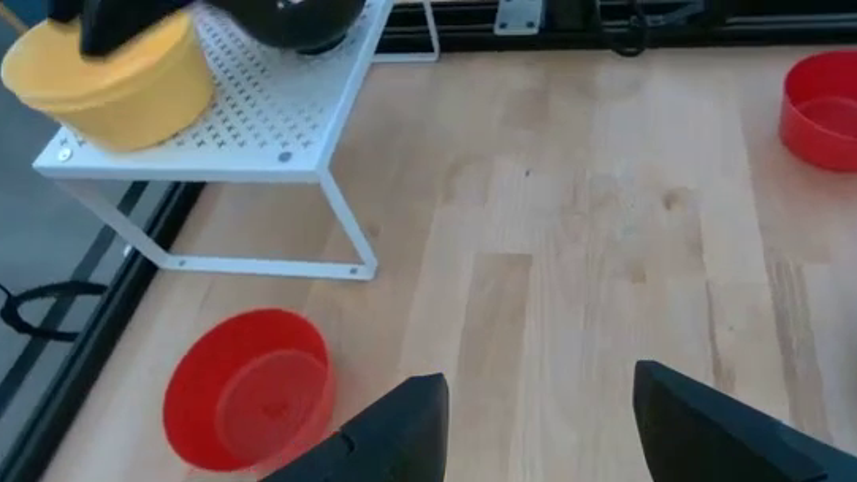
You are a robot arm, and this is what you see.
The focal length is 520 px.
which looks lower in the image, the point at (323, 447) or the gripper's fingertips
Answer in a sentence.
The point at (323, 447) is lower in the image.
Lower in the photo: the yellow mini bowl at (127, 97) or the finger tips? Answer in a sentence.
The finger tips are lower in the photo.
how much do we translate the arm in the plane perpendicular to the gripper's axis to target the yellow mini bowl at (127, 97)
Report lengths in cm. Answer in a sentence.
In the plane perpendicular to the gripper's axis, the tool must move to align with the yellow mini bowl by 23 cm to the left and 6 cm up.
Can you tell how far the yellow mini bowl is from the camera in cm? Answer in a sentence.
The photo places the yellow mini bowl at a depth of 31 cm.
